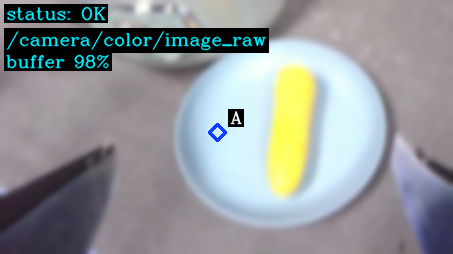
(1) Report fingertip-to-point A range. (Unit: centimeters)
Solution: approx. 27.4cm
